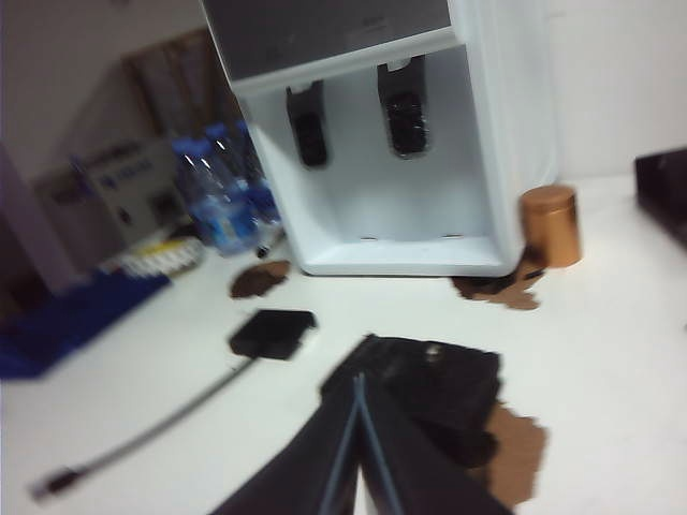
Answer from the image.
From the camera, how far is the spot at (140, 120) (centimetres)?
182.0
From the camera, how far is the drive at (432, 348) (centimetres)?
31.2
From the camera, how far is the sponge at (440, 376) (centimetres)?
29.1
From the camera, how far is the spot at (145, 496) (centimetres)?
35.1
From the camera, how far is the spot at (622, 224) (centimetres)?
47.0
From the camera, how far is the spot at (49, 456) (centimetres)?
43.7
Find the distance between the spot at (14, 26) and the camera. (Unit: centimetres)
157.8
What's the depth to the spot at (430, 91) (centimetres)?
41.6
